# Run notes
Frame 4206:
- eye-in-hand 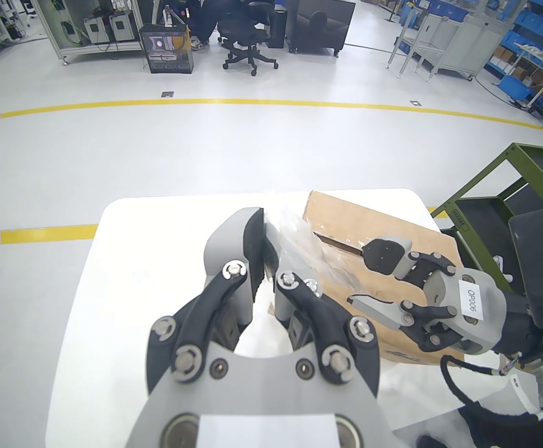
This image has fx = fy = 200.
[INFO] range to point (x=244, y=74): 7.9 feet
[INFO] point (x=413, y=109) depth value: 7.7 feet
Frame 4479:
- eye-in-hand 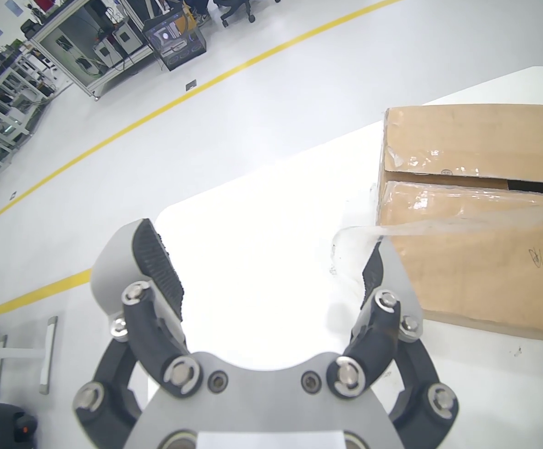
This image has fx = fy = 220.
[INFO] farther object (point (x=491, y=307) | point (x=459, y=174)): point (x=459, y=174)
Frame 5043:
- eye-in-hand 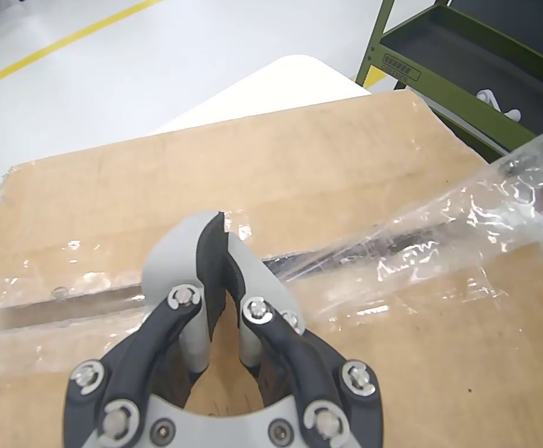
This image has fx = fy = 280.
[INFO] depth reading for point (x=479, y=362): 0.5 feet
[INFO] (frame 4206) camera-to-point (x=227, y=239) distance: 0.4 feet
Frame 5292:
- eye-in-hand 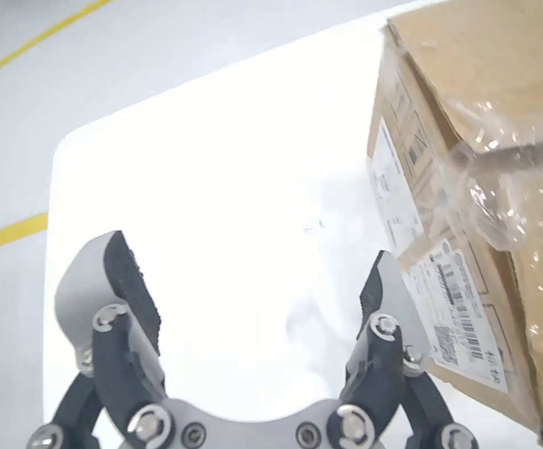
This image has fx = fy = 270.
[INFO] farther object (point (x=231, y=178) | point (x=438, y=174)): point (x=231, y=178)
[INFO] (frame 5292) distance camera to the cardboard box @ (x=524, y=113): 0.4 feet
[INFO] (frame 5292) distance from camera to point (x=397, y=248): 0.9 feet
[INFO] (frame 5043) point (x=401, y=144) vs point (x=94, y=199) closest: point (x=94, y=199)
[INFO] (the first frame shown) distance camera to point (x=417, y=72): 10.2 feet
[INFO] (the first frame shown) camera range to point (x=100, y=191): 4.3 feet
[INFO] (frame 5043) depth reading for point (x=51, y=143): 3.8 feet
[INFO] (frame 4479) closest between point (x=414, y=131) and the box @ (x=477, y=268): the box @ (x=477, y=268)
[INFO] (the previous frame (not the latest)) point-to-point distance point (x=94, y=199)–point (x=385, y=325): 0.6 feet
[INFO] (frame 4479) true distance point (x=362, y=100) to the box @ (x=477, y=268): 4.7 feet
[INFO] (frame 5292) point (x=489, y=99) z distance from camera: 0.5 feet
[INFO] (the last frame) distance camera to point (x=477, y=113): 0.5 feet
